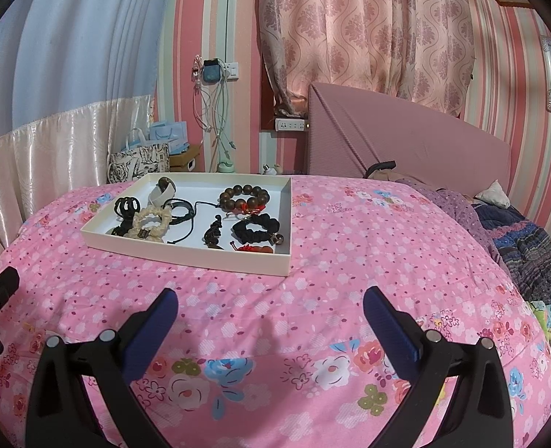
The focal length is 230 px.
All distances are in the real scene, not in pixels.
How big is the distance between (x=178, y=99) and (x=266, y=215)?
968 mm

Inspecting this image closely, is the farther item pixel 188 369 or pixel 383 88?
pixel 383 88

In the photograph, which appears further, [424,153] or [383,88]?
[424,153]

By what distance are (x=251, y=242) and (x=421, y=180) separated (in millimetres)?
1228

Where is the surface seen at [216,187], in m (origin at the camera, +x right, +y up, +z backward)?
(-0.123, 0.077, -0.460)

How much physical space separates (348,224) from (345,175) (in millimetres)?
782

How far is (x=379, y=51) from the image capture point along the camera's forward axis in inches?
32.77

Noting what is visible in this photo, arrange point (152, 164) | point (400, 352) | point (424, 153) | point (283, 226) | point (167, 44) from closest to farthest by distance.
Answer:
point (400, 352)
point (283, 226)
point (152, 164)
point (167, 44)
point (424, 153)

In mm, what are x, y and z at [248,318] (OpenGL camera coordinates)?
(-27, -94, -210)

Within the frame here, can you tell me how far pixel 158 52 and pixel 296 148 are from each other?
91.2 centimetres

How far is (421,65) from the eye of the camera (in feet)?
2.85

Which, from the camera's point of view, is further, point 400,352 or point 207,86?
point 207,86

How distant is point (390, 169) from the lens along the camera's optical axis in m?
1.05

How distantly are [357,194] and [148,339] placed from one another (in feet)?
1.48

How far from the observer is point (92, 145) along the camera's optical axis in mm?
483

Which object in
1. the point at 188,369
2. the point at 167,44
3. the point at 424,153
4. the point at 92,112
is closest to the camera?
the point at 188,369

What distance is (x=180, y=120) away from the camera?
0.99 metres

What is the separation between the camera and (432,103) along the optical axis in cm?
100.4

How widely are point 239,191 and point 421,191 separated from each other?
0.80m

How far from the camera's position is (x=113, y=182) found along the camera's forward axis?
2.252 ft

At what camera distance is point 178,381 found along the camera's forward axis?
5.65 inches

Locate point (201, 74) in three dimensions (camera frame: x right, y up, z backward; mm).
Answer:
(-353, 722, -871)

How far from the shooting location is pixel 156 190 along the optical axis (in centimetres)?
40.8
